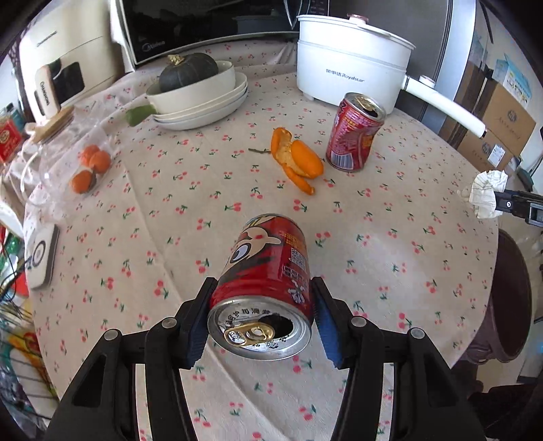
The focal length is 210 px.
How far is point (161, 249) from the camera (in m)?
0.175
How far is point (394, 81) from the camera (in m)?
0.242
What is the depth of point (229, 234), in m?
0.184
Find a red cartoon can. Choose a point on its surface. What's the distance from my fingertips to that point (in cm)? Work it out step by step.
Where the fingertips would meet: pixel (265, 283), depth ≈ 13.1 cm
Red cartoon can: pixel (261, 314), depth ≈ 7.9 cm
Ahead = object depth - fingertip depth = 7.9 - 13.1 = -5.2 cm
Right of the fingertips ≈ -0.1 cm
Down from the fingertips ≈ 0.0 cm
Total distance = sqrt(ahead^2 + right^2 + down^2) = sqrt((-5.2)^2 + (-0.1)^2 + 0.0^2) = 5.2 cm
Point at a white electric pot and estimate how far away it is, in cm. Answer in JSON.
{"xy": [331, 72], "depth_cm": 25.8}
